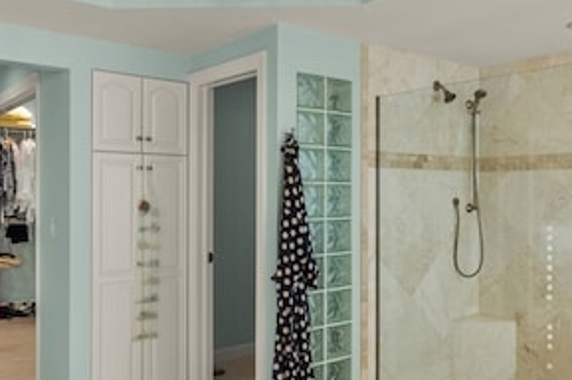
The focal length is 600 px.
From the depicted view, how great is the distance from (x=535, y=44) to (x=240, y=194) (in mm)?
2779

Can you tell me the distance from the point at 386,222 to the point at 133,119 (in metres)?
1.70

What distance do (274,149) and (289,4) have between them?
77cm

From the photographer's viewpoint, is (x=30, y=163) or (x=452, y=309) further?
(x=30, y=163)

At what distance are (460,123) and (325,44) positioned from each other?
3.28ft

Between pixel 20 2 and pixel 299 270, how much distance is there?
189cm

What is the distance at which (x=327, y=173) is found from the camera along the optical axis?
3.45m

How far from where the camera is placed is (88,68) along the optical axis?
12.3 ft

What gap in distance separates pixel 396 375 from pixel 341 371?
0.37 meters

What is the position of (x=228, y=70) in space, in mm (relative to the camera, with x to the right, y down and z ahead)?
(-326, -711, 3679)

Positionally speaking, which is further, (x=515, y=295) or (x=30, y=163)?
(x=30, y=163)

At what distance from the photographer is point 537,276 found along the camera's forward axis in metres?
3.37

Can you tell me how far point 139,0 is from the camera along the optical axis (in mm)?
3092

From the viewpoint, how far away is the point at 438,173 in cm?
376

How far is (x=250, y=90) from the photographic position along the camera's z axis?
5.26 metres

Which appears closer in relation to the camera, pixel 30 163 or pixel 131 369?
pixel 131 369

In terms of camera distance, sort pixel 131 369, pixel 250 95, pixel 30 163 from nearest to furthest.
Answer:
pixel 131 369 → pixel 250 95 → pixel 30 163

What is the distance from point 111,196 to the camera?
12.6ft

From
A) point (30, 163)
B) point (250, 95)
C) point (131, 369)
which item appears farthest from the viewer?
point (30, 163)

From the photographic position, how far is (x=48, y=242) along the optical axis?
4.01 m

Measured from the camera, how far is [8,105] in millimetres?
4987

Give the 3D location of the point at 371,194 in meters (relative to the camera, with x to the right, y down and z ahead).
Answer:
(0.53, 0.03, 3.65)

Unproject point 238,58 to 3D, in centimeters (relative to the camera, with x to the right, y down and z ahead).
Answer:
(-26, -76, 359)
